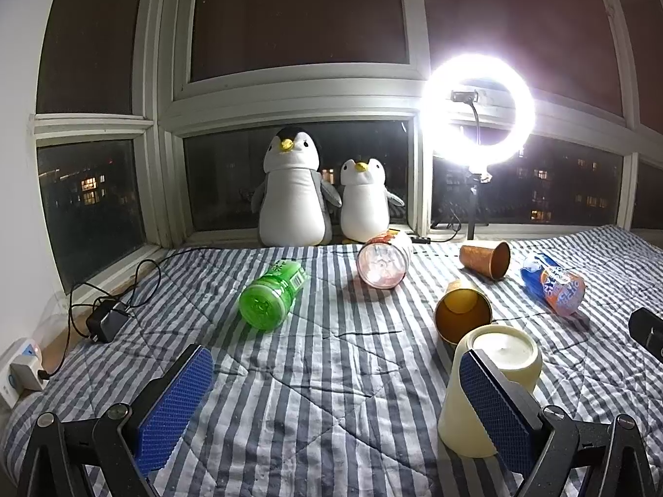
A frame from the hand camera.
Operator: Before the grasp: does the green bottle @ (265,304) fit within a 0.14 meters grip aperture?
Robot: Yep
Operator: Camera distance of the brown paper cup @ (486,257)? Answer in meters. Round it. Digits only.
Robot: 0.49
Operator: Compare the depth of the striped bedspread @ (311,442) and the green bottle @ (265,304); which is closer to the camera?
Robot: striped bedspread
